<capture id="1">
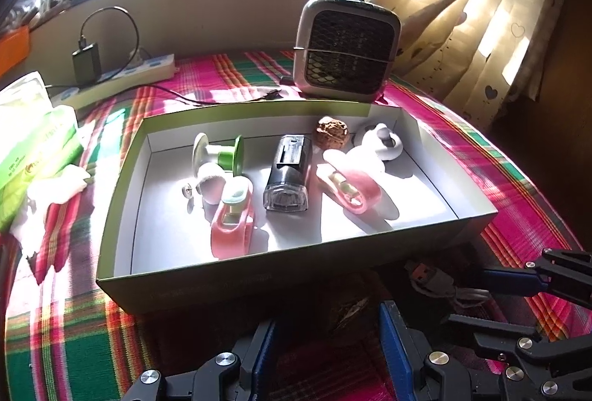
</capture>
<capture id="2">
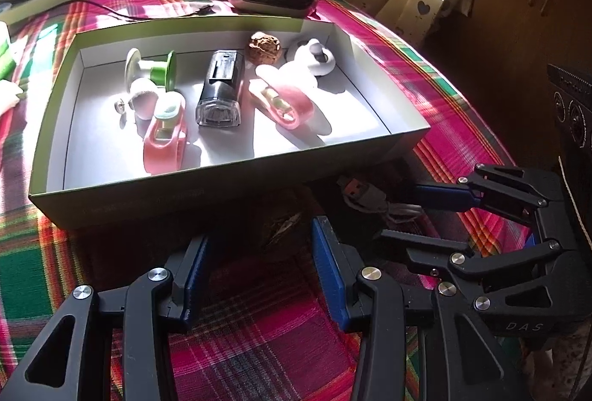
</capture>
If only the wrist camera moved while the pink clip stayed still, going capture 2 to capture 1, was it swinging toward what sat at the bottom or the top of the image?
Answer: the top
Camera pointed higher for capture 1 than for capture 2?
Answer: yes
